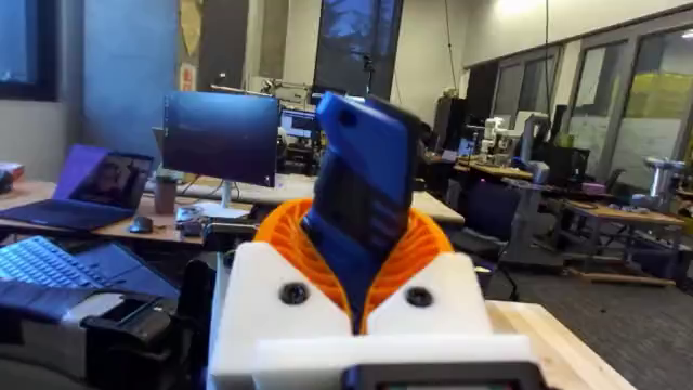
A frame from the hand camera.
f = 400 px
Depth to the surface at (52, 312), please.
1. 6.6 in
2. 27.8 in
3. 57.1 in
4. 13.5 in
4
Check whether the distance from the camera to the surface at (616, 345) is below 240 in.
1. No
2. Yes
2
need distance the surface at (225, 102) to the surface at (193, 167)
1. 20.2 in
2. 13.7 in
2
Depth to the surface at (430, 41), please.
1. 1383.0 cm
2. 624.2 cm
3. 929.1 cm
2
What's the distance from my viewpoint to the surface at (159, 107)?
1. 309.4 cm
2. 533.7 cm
1
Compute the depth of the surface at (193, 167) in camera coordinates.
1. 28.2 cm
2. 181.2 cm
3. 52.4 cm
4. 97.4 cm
2
